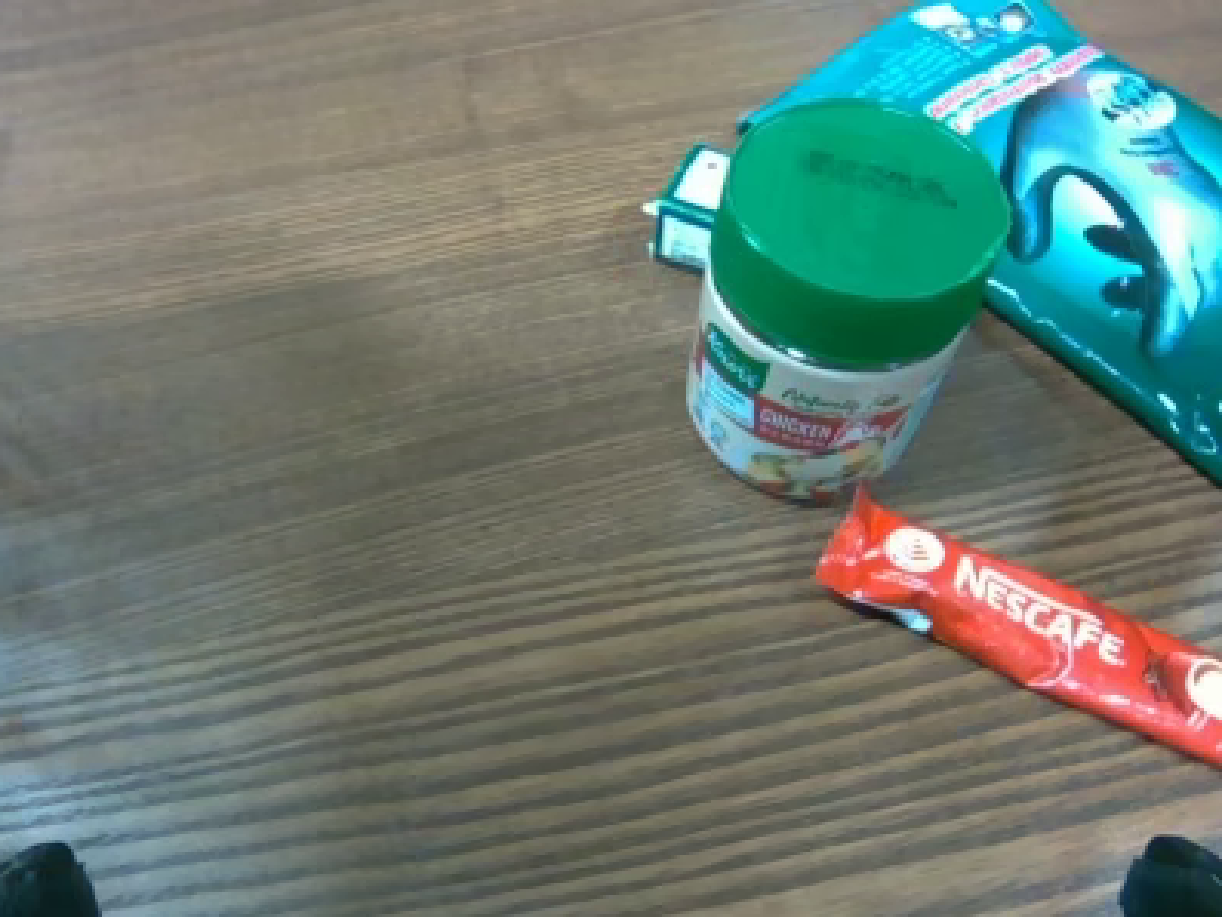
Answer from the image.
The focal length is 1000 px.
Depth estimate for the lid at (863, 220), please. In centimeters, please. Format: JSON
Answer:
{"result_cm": 22.4}
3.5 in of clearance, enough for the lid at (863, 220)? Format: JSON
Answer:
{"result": true}
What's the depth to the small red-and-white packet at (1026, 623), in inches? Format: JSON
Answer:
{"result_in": 10.0}
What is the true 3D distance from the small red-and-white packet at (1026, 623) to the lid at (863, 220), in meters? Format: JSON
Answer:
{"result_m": 0.109}
